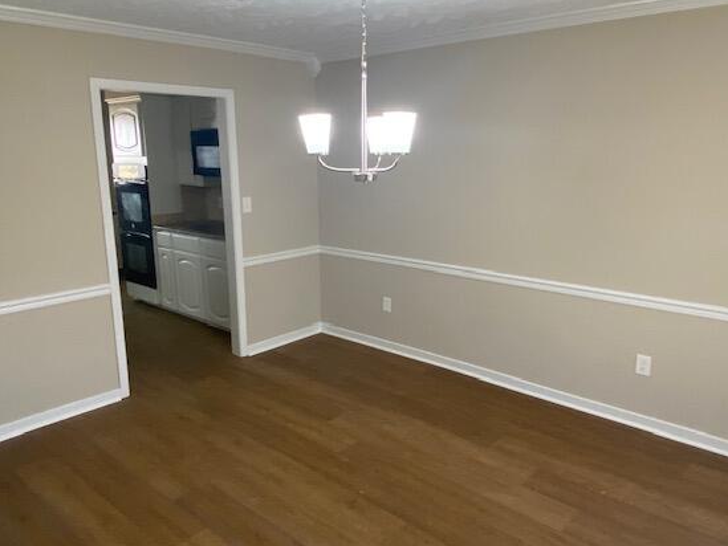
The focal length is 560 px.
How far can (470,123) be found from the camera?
380 centimetres

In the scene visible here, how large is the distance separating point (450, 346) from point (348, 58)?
2.38 meters

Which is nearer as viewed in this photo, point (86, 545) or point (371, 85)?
point (86, 545)

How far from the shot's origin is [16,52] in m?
3.12

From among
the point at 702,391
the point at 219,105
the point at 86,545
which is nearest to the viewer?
the point at 86,545

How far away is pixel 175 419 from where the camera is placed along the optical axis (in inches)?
140

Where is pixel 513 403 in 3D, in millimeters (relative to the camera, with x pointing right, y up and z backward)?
(994, -865, -3706)

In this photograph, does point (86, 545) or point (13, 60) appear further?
point (13, 60)

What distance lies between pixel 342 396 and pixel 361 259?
1.29 metres

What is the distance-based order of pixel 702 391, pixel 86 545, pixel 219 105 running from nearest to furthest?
pixel 86 545 → pixel 702 391 → pixel 219 105

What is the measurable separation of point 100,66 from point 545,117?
272cm

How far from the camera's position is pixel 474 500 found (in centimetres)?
272

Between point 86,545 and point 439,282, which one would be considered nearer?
point 86,545

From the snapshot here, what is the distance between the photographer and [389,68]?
416 cm

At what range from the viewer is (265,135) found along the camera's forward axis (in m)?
4.42

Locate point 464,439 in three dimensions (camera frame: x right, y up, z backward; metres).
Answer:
(0.59, -0.97, -3.28)

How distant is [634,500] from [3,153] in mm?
3753

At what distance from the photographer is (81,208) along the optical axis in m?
3.49

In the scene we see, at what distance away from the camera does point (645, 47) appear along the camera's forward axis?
3.00 metres

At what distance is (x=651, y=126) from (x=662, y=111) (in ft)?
0.29

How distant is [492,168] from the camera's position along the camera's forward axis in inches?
147

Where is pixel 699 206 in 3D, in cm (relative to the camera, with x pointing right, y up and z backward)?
(178, 36, -294)

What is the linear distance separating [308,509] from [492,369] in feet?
6.05
